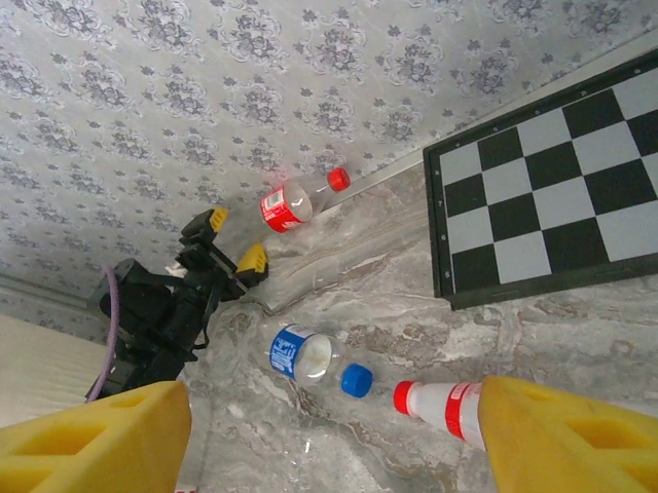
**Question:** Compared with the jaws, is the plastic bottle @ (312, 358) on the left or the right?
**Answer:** left

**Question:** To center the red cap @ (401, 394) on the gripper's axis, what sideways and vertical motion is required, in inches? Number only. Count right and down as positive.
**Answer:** 2.5, 8.0

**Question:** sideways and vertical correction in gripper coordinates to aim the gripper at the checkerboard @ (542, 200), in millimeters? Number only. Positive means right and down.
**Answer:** 182, 38

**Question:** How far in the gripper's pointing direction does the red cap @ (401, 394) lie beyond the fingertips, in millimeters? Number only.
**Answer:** 201

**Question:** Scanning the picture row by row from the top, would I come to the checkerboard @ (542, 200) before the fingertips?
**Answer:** yes

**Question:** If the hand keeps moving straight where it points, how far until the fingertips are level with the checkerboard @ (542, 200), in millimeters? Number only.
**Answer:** 257

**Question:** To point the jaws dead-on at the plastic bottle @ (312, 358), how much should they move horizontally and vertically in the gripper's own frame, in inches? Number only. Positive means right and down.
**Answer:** -0.8, 8.3

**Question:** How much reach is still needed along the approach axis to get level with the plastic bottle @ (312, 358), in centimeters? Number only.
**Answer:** 25.7

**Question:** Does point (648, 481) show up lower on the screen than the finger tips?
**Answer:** yes

